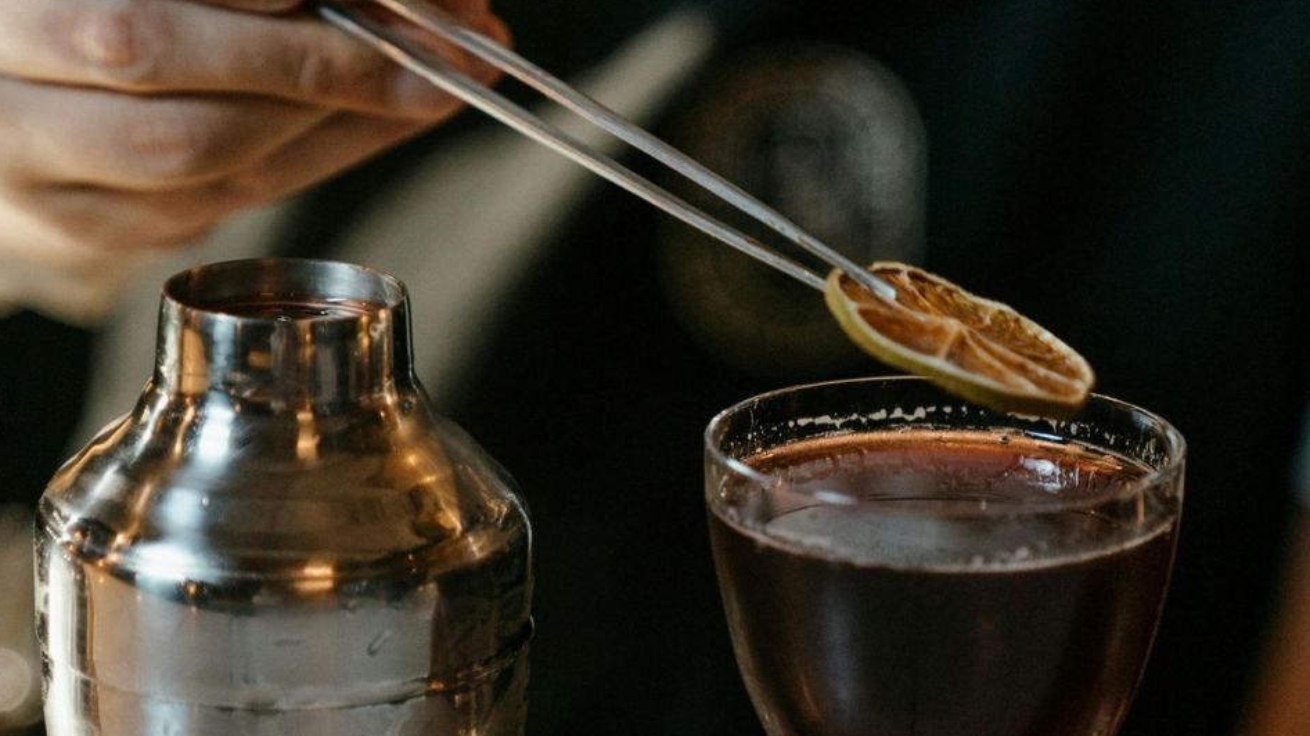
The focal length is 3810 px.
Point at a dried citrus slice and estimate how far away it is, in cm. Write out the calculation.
Pixel: (960, 341)
Edge pixels: (824, 284), (1087, 393)
Size in pixels = √((1087 − 824)² + (393 − 284)²) = 285 px
Physical size ≈ 4.6 cm
Distance = focal length × physical size / size in pixels = 3810 × 4.6 / 285 = 61.5 cm
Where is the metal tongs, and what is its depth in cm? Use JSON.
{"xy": [468, 40], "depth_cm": 65.1}
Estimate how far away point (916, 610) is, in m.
0.58
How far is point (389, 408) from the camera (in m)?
0.60
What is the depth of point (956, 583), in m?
0.58
